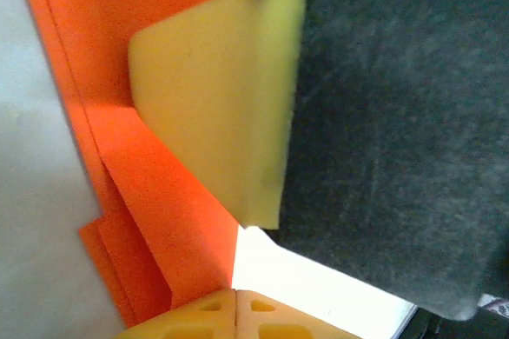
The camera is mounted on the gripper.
[request] Whether the orange paper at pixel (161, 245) is to the gripper's right.
(1) No
(2) Yes
[reply] 1
